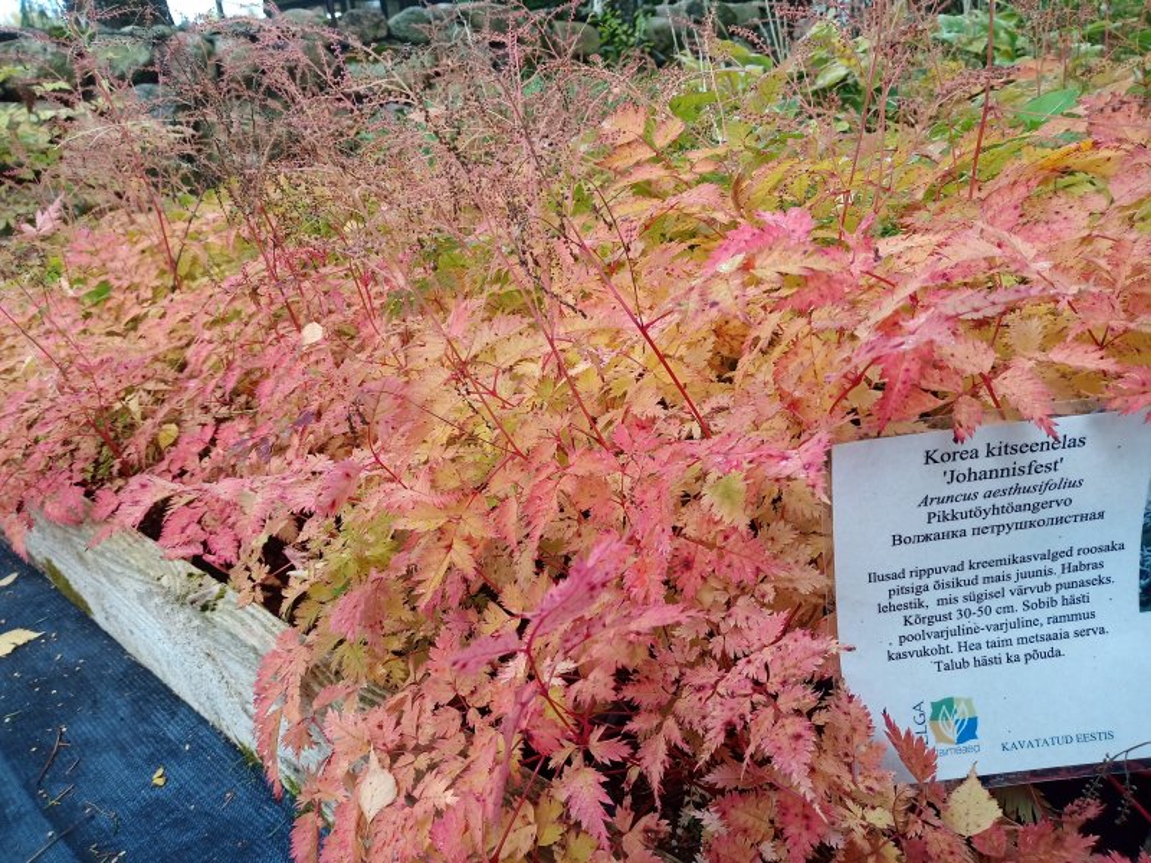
1. The weathered wooden plank or the pink leaf at (586, 800), which one's closer? Tell me briefly.
The pink leaf, I think.
2. Measure how far the pink leaf at (586, 800) and the dry fallen leaf at (376, 788) are from each other. Use cm. Answer in a sentence.
I get 15.6 centimeters.
3. Can you tell how far the dry fallen leaf at (376, 788) is from the camera? Use cm. Tell me briefly.
Somewhere near 68.2 centimeters.
4. For this image, determine the depth of the point at (803, 384). Use cm. Answer in a sentence.
The depth is 68.0 centimeters.
5. Need depth of the point at (1081, 505) from the camera. Use cm. Tell me briefly.
Looks like 62.9 centimeters.
